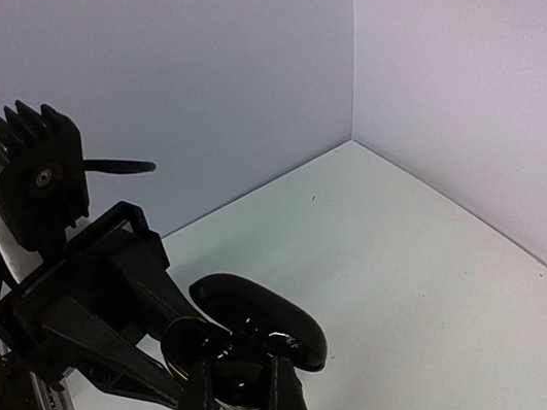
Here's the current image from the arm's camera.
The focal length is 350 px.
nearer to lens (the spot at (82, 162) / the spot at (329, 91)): The spot at (82, 162).
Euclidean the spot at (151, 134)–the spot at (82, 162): 40.3 cm.
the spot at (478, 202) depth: 58.8 cm.
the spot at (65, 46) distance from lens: 35.3 cm.
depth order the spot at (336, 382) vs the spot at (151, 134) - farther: The spot at (151, 134).
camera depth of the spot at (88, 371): 14.8 cm.
